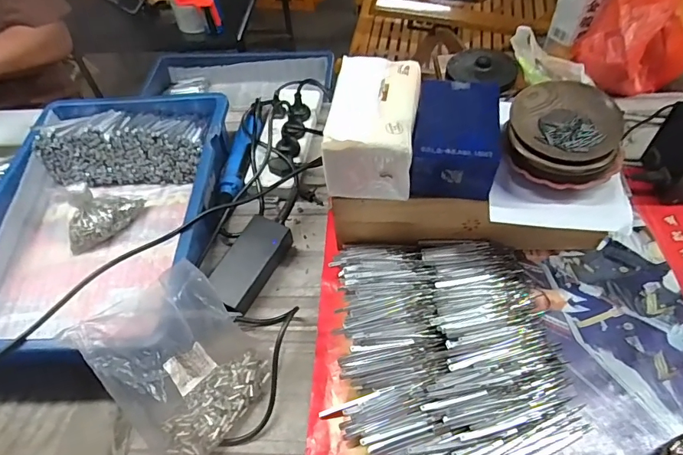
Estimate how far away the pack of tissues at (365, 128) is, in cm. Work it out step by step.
Edge pixels: (376, 57), (362, 199)
Actual span ≈ 16.6 cm
Apparent span = √((376 − 362)² + (199 − 57)²) = 143 px
Focal length ≈ 440 px
Distance = focal length × actual span / apparent span = 440 × 16.6 / 143 = 51.1 cm
